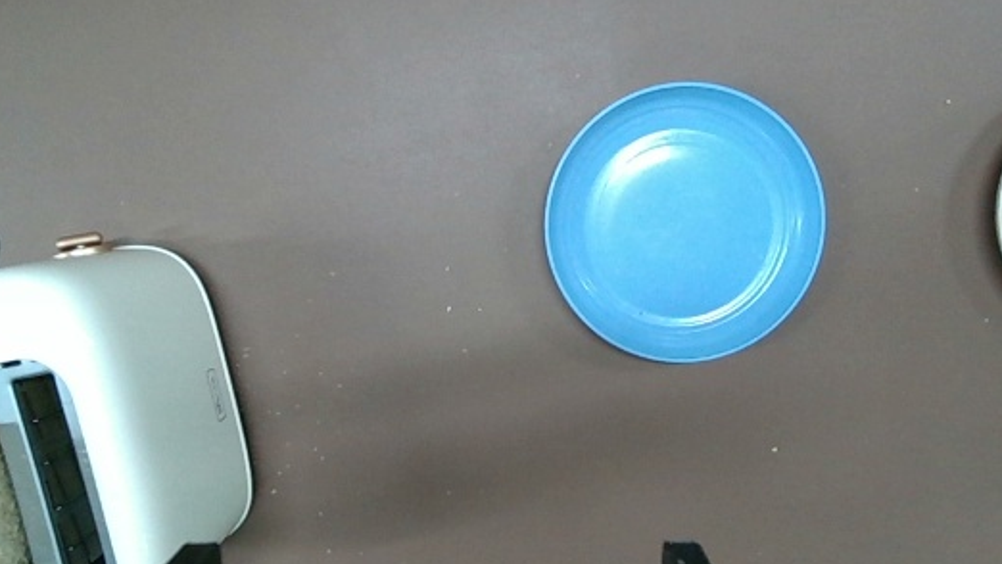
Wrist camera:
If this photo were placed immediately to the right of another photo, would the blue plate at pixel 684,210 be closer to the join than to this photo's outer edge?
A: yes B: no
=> B
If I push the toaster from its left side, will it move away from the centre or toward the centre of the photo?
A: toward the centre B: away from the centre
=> A
